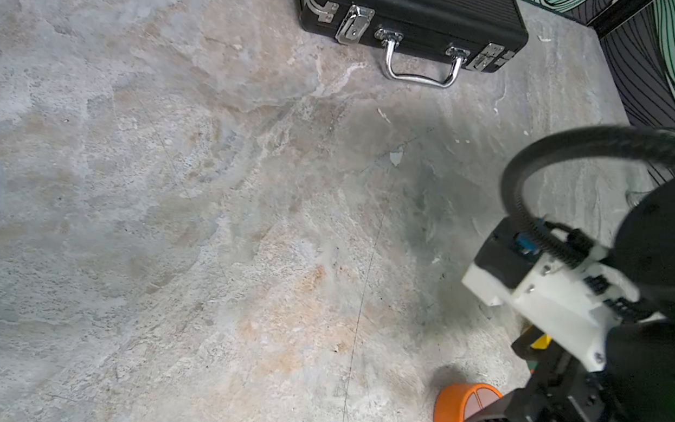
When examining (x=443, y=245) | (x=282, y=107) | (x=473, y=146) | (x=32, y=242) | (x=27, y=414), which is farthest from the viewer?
(x=473, y=146)

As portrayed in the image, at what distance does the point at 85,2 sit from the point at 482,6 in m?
0.42

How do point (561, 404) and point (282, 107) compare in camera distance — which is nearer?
point (561, 404)

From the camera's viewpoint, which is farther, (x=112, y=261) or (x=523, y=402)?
(x=112, y=261)

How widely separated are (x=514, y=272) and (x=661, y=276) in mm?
83

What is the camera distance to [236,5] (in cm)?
38.2

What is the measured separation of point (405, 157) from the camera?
416mm

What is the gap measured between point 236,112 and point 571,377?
0.31 meters

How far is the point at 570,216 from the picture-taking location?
52.3 centimetres

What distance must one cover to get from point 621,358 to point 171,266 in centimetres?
29.2

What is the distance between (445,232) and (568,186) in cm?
26.5

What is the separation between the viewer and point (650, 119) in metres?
0.74

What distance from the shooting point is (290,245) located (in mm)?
314

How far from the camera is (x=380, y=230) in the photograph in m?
0.36

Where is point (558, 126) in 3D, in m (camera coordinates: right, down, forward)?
(0.338, -0.118, 0.591)

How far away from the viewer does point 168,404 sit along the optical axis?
0.757 feet

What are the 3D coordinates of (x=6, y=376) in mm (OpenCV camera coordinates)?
(-196, 92, 200)

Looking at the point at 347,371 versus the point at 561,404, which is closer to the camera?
the point at 561,404

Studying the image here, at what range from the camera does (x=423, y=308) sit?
13.94 inches

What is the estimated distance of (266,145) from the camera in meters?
0.34

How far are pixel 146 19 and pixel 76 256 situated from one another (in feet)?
0.67

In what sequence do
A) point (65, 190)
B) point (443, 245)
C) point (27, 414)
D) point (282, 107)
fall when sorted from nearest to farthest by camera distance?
point (27, 414) → point (65, 190) → point (282, 107) → point (443, 245)

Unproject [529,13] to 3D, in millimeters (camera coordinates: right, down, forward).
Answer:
(328, -312, 677)
